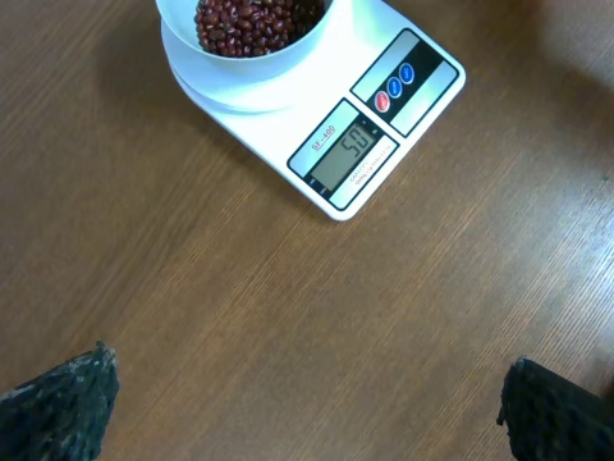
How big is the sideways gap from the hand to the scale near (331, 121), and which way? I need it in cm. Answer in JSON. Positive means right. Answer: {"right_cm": 1.1}
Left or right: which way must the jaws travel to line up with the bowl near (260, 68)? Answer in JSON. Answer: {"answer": "left"}
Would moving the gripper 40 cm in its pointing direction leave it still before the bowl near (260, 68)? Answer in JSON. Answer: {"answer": false}
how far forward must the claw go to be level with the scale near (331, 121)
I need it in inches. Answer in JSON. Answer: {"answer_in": 9.6}
